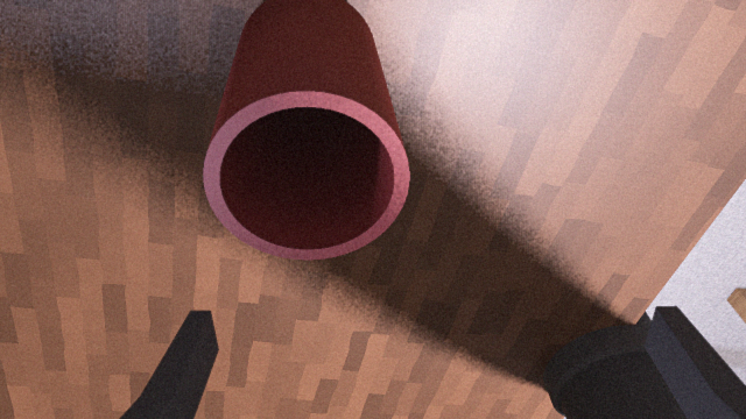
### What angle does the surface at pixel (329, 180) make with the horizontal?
About 89°

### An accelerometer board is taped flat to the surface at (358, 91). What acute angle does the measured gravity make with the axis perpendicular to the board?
About 90°

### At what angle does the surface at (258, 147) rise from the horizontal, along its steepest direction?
About 89°

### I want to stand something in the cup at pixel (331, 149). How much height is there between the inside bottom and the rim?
About 9.1cm

